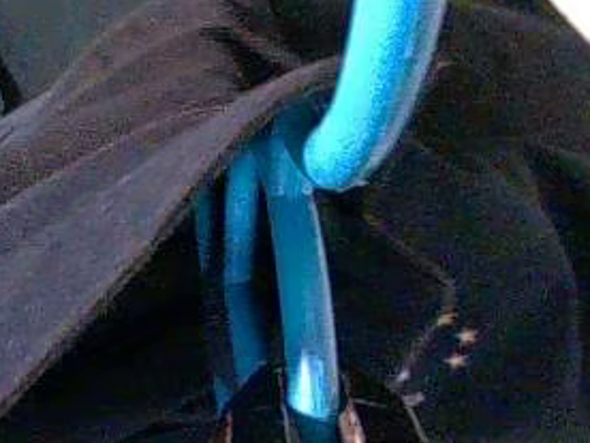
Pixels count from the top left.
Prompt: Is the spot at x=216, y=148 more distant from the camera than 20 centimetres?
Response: No

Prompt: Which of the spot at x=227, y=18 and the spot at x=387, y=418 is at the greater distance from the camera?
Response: The spot at x=227, y=18

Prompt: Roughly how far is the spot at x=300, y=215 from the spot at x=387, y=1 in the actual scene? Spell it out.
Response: Three centimetres

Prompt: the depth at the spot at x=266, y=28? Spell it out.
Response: Fourteen centimetres

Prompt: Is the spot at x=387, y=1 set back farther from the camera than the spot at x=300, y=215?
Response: No

